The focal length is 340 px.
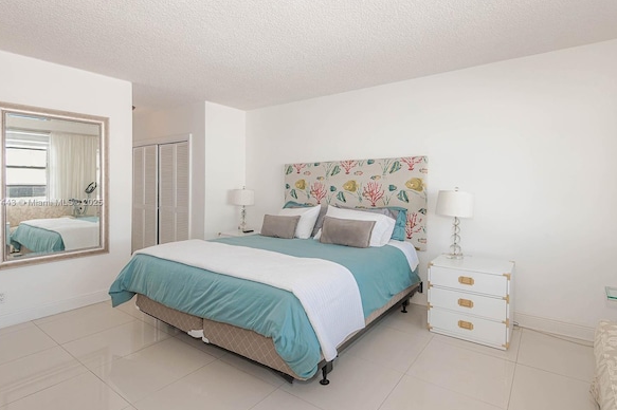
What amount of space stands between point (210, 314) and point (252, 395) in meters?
0.57

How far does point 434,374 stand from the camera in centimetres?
229

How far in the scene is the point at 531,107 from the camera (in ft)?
9.70

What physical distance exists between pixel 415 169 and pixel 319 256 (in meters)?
1.56

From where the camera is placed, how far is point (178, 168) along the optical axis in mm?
4900

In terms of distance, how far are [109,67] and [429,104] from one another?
3.21 m

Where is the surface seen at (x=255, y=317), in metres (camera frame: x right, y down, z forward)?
(-0.32, 0.67, 2.01)

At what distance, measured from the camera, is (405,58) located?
9.90ft

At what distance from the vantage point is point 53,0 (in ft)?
6.92

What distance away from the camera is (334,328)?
2.08 metres

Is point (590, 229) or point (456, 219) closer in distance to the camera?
point (590, 229)

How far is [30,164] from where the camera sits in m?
3.09

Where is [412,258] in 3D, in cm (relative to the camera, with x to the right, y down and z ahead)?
(102, 53, 332)

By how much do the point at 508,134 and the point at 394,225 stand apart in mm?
1326

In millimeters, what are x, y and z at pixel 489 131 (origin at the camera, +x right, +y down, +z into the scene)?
(1696, -689, 3160)

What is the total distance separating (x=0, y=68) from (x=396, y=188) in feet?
12.6

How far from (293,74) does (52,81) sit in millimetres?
2315

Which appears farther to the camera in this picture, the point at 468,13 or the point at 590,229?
the point at 590,229

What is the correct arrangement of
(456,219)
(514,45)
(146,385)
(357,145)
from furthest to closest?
(357,145), (456,219), (514,45), (146,385)

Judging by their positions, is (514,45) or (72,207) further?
(72,207)

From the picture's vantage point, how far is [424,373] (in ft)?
7.54

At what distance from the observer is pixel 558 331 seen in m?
2.88

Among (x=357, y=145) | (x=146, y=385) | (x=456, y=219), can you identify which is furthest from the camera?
(x=357, y=145)
